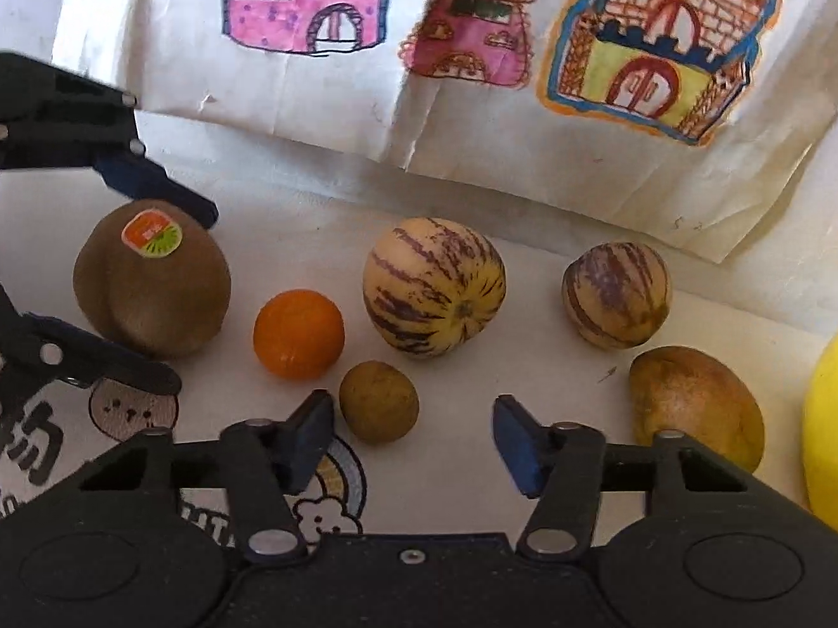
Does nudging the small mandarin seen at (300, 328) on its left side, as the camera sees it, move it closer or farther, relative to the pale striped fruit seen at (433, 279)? closer
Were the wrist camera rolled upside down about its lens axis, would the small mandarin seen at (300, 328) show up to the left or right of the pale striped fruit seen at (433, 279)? right
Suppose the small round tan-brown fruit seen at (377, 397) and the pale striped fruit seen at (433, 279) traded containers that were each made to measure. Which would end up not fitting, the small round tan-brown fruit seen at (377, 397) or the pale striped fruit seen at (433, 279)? the pale striped fruit
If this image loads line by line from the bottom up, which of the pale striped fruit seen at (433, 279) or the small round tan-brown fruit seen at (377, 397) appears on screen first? the small round tan-brown fruit
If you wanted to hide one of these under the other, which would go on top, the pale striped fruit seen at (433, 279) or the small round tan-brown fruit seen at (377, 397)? the pale striped fruit
